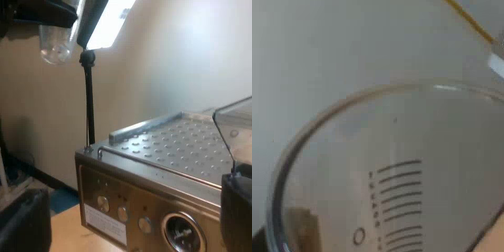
**Question:** How far from the camera would you say point (334, 11) is? Roughly is fine.
**Answer:** About 77 cm.

**Question:** depth from camera for point (260, 76)
Roughly is fine.
**Answer:** Roughly 78 cm.

**Question:** I'm checking: point (285, 28) further than 35 cm from the camera? (Y/N)
**Answer:** Y

**Question:** how far is point (265, 82) from point (260, 76) in real life
Roughly is fine.
**Answer:** approx 1 cm

**Question:** Is the gap between the camera and point (263, 37) smaller than 40 cm? (Y/N)
**Answer:** N

